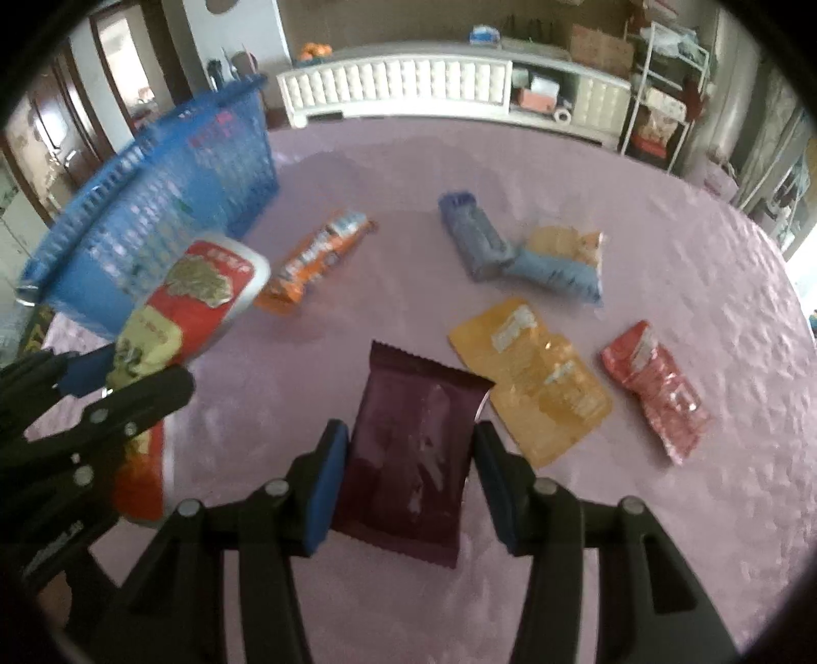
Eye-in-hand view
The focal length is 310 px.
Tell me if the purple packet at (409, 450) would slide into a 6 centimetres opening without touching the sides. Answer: Yes
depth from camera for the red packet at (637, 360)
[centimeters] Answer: 16.5
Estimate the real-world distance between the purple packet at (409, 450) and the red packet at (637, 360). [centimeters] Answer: 16.2
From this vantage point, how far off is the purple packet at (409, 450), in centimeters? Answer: 10.6
